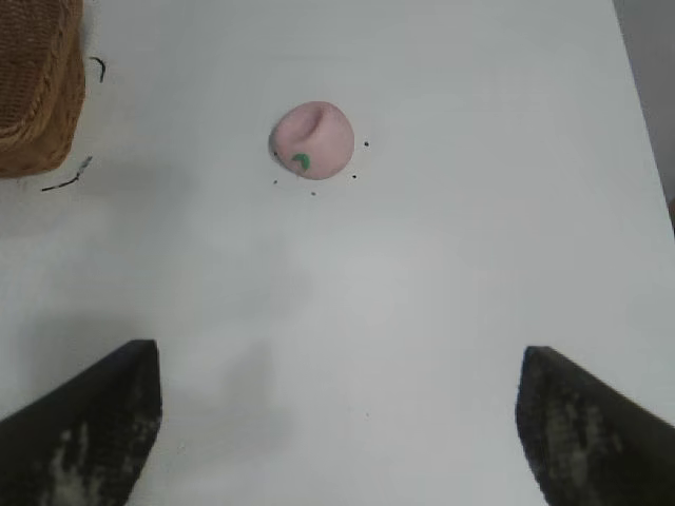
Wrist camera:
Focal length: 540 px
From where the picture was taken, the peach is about 16.5 inches away.
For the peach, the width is 2.5 inches.
